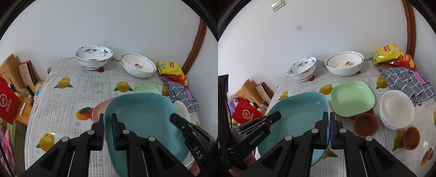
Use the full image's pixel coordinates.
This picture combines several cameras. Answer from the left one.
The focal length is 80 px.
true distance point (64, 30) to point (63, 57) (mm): 179
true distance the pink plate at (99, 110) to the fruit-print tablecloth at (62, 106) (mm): 128
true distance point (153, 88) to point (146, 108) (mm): 237
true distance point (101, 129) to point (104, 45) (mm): 460
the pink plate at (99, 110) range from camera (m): 0.25
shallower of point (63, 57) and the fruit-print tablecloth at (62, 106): fruit-print tablecloth at (62, 106)
